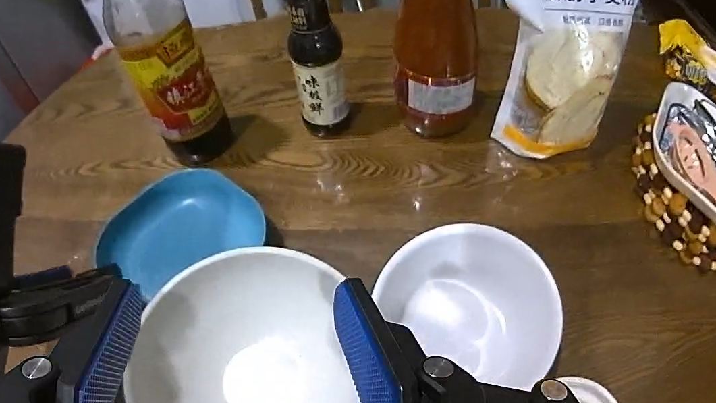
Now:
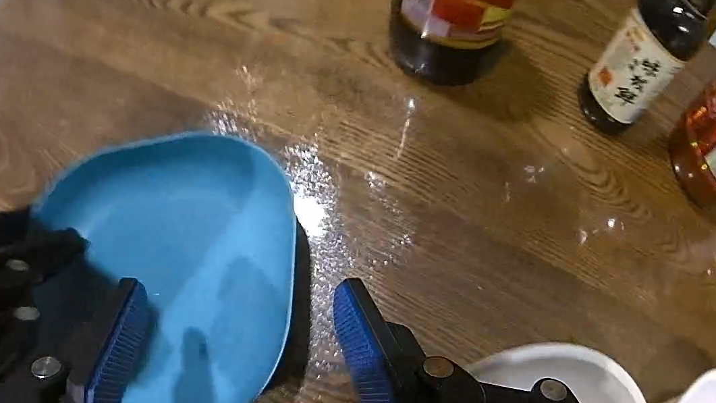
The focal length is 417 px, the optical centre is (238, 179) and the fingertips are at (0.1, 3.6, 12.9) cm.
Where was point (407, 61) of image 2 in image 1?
[180, 157]
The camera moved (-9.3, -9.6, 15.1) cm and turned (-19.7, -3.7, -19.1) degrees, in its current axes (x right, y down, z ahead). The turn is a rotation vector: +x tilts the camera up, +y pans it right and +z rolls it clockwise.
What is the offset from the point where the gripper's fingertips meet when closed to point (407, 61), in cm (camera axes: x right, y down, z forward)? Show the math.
In image 1: (180, 157)
Lens distortion: too large to triangulate
Estimated depth ≈ 20.8 cm
Right of the camera ≈ 9.2 cm
Down from the camera ≈ -6.5 cm
From the fingertips = (right, down, depth) − fingertips = (9.2, -6.5, 20.8) − (0.1, 3.6, 12.9) = (9.1, -10.1, 7.9) cm
Is that point where the fingertips would close? no
